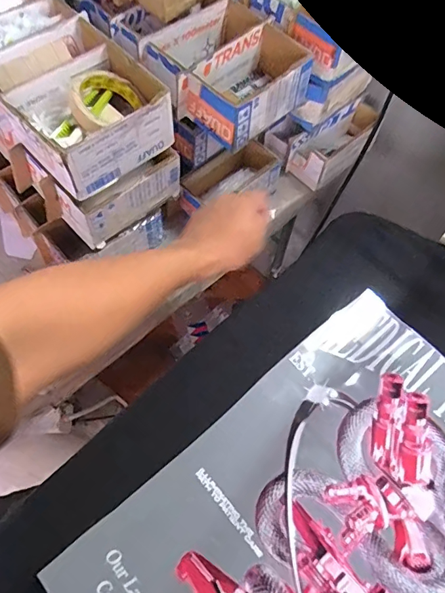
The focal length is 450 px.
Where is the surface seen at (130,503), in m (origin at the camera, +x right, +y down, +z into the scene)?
(-0.086, 0.194, 0.424)

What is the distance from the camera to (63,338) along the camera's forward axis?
33.5 centimetres

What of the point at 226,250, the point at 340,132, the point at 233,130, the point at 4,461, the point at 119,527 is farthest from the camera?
the point at 340,132

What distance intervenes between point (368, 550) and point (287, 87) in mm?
543

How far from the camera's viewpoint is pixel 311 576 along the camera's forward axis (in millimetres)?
404

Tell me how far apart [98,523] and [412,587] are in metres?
0.29

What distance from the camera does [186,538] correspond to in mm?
414

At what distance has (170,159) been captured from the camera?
594mm

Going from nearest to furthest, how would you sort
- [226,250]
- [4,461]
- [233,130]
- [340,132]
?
[226,250], [233,130], [4,461], [340,132]

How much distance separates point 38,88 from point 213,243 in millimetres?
305

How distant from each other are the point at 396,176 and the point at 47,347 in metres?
0.76

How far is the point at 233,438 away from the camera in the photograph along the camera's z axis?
455 mm

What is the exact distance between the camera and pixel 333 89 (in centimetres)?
67.9

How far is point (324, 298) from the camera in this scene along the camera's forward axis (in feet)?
1.75

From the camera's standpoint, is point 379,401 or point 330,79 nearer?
point 379,401

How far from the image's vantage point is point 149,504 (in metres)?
0.42

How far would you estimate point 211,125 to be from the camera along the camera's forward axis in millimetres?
599

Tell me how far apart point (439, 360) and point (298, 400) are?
0.547ft

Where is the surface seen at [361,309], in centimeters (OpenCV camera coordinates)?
(16.3, 1.5, 52.9)

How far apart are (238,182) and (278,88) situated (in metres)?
0.14

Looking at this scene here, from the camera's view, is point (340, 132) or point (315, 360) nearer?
point (315, 360)

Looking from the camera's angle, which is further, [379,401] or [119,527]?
[379,401]

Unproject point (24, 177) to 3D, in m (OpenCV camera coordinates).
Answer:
(-0.275, -0.165, 0.627)
